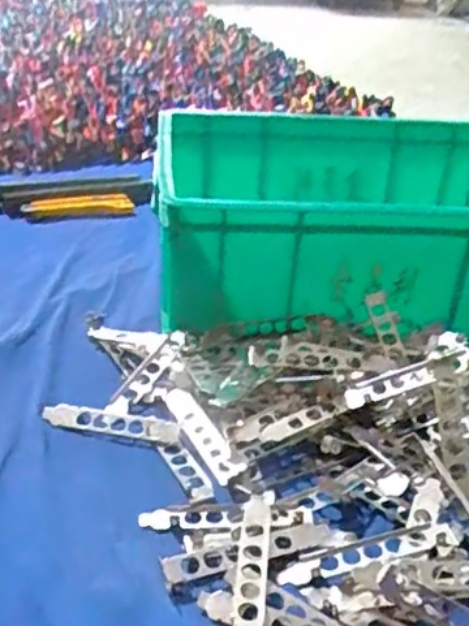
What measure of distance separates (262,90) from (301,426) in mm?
1140

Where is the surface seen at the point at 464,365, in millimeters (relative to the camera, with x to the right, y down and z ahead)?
(183, 42, 606)

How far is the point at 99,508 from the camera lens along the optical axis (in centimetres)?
52.7

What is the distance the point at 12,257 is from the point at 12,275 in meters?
0.05

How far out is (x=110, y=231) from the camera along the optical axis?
1006mm

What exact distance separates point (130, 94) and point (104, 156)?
0.31 meters

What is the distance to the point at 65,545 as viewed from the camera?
491 mm

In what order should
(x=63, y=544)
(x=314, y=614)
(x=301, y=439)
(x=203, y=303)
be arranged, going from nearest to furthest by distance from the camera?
(x=314, y=614), (x=63, y=544), (x=301, y=439), (x=203, y=303)

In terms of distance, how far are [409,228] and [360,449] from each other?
0.22 metres

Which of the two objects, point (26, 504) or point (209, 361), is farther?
point (209, 361)

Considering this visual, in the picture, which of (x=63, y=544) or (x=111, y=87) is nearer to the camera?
(x=63, y=544)

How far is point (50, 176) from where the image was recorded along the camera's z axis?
1.15m

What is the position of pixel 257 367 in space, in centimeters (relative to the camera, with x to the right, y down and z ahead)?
(1.9, 4.7, 63.5)

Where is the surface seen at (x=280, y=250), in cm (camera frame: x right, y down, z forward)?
(4.2, -5.6, 70.4)

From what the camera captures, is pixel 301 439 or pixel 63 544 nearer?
pixel 63 544

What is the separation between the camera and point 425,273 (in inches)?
28.84

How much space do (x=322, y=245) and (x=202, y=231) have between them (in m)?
0.11

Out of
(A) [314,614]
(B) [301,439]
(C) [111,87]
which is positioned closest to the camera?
(A) [314,614]

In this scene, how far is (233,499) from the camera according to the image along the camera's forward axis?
536 mm

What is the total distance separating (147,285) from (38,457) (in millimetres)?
325

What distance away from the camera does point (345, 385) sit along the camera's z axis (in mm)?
623

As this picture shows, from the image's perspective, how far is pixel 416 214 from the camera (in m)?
0.71

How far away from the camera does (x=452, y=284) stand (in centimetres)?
73.2
